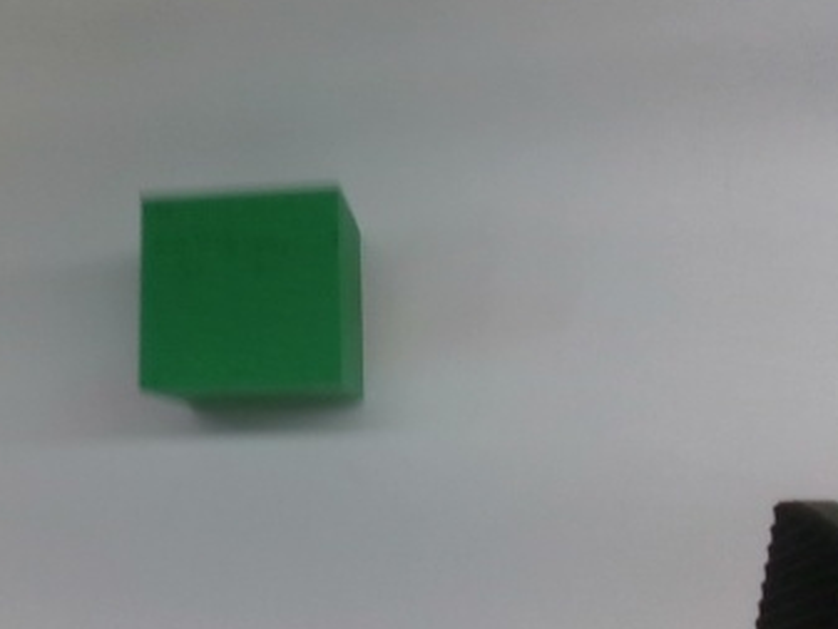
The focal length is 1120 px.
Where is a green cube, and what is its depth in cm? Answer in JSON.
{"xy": [247, 252], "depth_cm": 26.1}
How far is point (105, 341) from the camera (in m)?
0.321
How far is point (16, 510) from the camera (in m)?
0.317
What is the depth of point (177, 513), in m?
0.309
